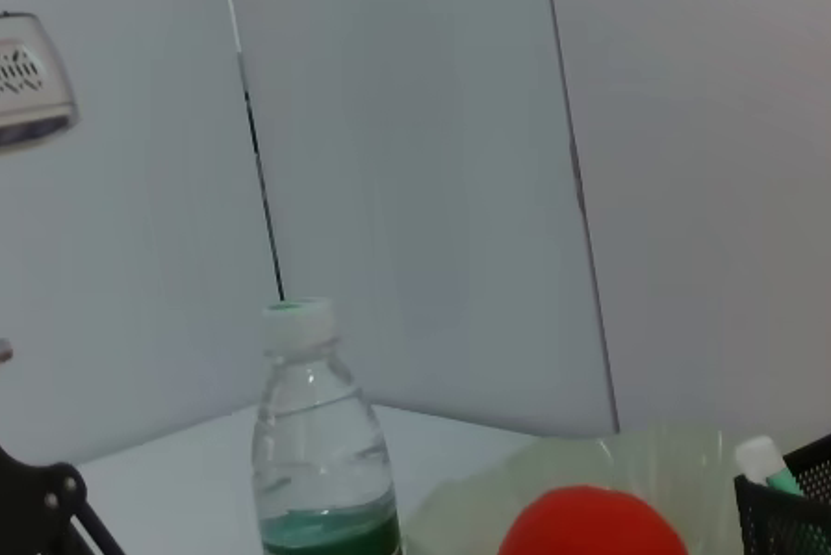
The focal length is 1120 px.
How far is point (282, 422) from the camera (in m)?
0.48
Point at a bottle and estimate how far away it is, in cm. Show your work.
Pixel: (319, 483)
Edges: (252, 459), (385, 442)
Apparent size = sqrt((385 - 252)^2 + (459 - 442)^2) = 134 px
Actual size ≈ 5.7 cm
Depth = focal length * actual size / apparent size = 1120 * 5.7 / 134 = 47.6 cm
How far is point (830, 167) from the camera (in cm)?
62.3
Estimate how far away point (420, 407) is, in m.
0.94
